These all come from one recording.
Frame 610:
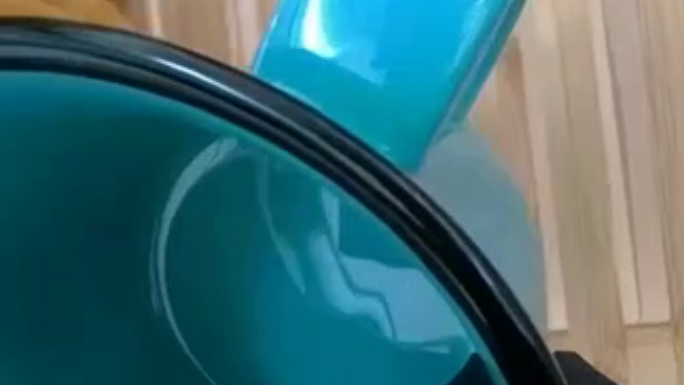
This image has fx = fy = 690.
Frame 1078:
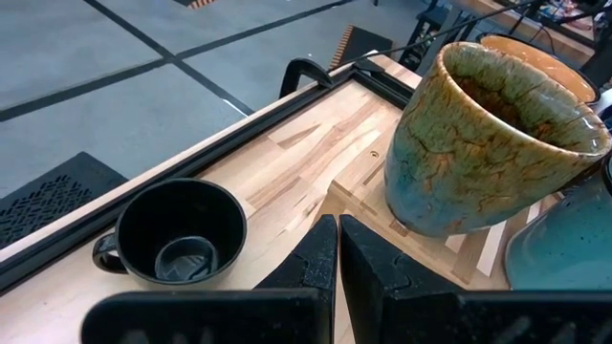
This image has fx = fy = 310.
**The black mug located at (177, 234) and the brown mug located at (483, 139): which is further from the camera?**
black mug

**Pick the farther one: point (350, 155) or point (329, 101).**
point (329, 101)

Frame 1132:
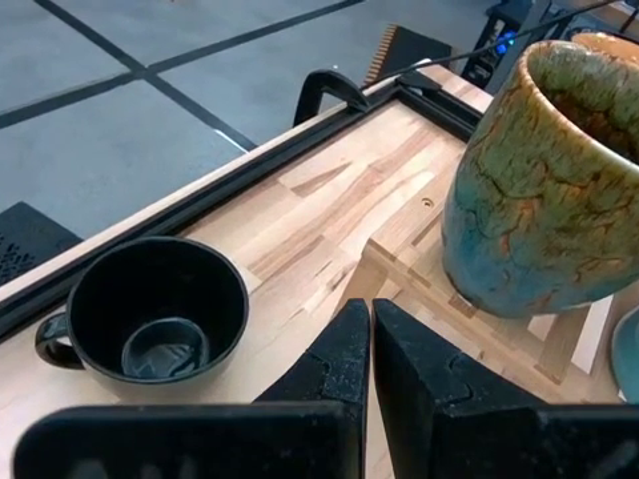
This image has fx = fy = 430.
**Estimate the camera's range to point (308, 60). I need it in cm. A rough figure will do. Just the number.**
262

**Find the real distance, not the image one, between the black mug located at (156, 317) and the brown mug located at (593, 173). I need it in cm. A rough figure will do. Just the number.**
32

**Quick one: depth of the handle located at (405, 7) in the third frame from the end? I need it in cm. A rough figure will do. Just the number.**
12

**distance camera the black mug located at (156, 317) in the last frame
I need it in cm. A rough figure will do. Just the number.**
36

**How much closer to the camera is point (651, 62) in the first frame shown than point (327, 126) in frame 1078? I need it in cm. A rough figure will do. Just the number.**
41

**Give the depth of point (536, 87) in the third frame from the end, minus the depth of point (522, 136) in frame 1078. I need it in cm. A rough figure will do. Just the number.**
4

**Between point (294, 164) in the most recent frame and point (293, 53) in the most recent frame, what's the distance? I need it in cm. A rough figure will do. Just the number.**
233

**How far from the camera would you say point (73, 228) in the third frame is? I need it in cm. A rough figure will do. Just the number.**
146

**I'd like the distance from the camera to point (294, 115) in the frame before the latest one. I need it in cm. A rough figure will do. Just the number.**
57

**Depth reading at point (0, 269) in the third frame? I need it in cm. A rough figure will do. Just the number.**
66

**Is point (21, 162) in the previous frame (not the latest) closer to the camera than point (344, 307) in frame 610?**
no

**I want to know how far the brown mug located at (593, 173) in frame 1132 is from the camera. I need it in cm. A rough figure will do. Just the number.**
14

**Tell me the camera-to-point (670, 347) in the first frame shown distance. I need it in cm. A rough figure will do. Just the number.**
16

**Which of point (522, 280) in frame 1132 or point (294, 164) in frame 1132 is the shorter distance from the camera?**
point (522, 280) in frame 1132

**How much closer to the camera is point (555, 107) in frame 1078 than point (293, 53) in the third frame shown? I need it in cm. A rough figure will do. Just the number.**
243

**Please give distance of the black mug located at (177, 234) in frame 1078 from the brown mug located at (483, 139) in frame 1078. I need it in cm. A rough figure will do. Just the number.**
32

